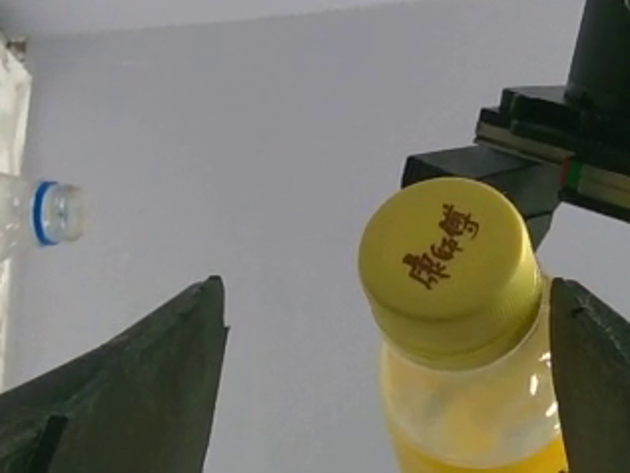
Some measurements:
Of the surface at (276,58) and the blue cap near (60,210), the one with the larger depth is the surface at (276,58).
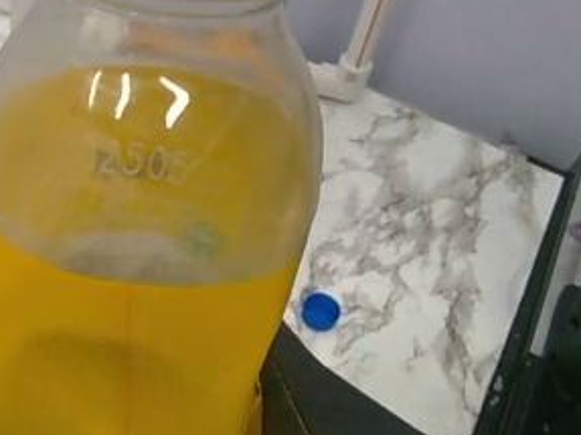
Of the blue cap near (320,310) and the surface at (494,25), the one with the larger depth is the surface at (494,25).
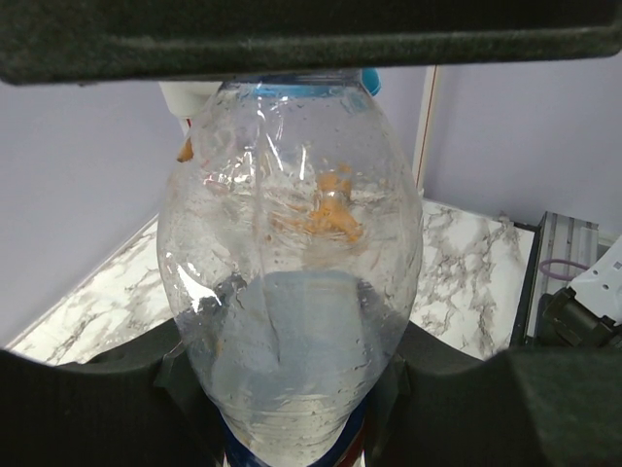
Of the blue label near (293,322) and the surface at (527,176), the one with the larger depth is the surface at (527,176).
